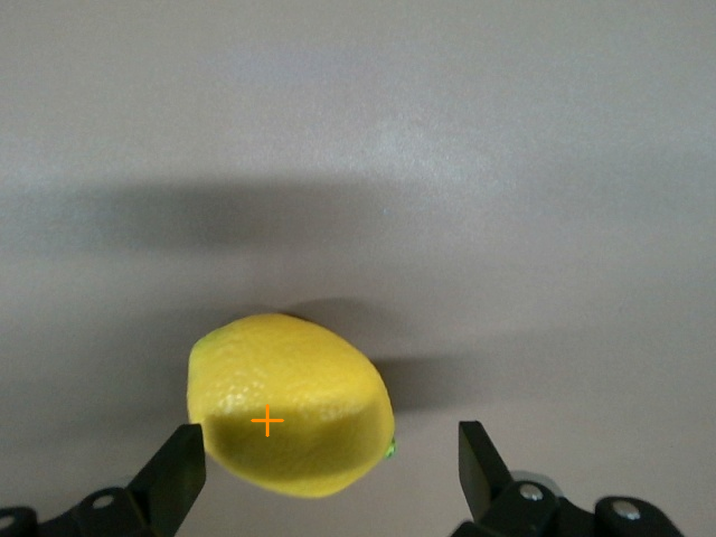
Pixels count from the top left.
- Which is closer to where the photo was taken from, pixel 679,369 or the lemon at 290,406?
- The lemon at 290,406
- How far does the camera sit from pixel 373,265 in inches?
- 7.6 in
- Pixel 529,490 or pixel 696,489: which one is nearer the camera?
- Pixel 529,490
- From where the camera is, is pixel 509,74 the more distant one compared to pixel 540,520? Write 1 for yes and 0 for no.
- 1
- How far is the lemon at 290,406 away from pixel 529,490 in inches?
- 3.2 in
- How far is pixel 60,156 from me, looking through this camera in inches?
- 6.9 in
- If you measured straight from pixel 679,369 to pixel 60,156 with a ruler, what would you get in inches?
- 11.8 in
